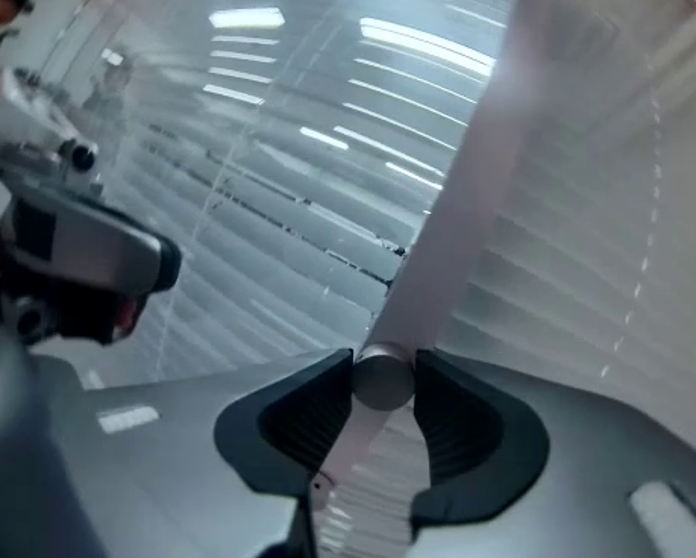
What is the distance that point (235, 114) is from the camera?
18.7 cm

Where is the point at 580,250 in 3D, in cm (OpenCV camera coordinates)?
(17.8, -1.4, 12.4)

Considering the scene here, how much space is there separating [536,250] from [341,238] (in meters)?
0.15

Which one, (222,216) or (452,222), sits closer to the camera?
(452,222)

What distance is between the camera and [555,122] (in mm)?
111

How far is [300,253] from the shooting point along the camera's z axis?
183 millimetres

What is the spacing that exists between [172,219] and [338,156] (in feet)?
0.62

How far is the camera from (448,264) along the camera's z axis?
4.16 inches

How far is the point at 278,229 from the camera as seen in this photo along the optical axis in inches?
7.32

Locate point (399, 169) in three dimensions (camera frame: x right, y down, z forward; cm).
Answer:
(3.8, -8.2, 15.5)

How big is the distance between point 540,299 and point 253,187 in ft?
0.82

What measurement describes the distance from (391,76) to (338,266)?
16.8cm

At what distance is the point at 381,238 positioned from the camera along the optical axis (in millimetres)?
165

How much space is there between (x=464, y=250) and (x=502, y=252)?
0.201 feet

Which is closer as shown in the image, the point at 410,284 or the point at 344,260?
the point at 410,284

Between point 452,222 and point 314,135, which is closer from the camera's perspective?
point 452,222

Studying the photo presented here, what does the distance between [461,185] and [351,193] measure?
8.8cm

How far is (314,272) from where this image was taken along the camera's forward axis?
18.2 cm

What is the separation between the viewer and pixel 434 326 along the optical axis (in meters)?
0.11

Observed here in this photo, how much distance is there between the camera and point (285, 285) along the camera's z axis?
0.19 meters

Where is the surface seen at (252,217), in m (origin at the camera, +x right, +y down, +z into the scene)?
(-0.085, -0.051, 0.192)
